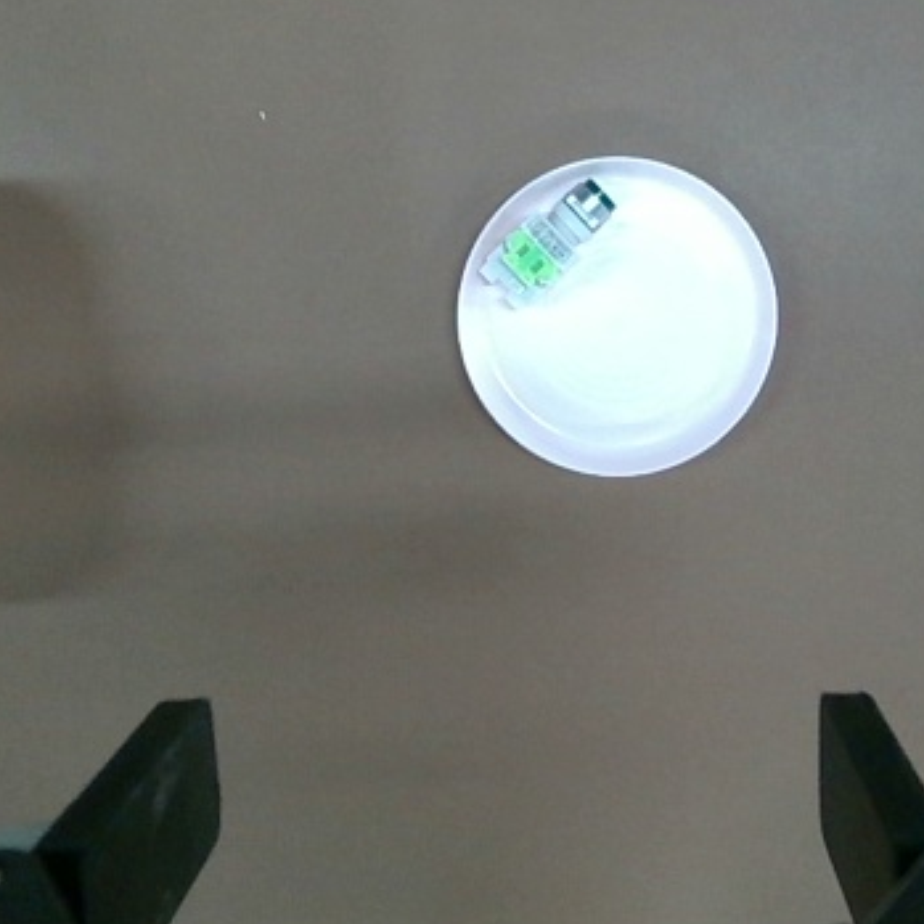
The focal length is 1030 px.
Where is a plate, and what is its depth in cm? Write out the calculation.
Location: (618, 377)
Opposite edges: (459, 316), (777, 316)
Size in the image = 777 - 459 = 318 px
Physical size: about 18.5 cm
Distance from the camera = focal length * physical size / size in the image = 1030 * 18.5 / 318 = 59.9 cm
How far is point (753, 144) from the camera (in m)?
0.601
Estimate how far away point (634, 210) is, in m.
0.598
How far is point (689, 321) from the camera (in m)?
0.604
